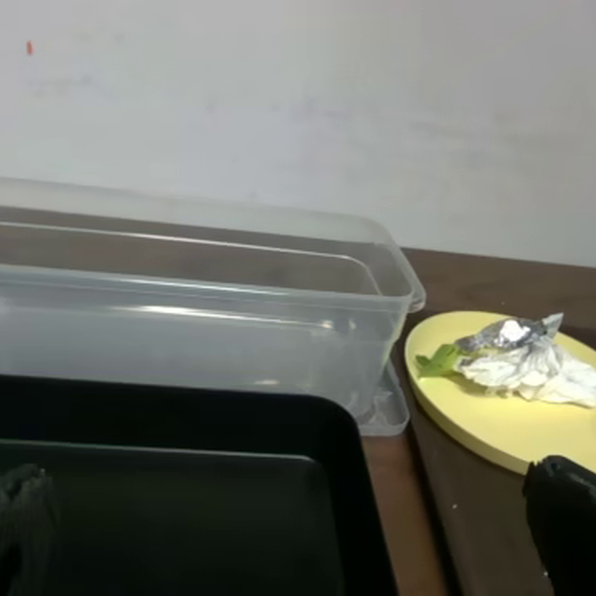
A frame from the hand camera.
From the end effector fingertips to the plate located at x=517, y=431 it is 32.7 centimetres.
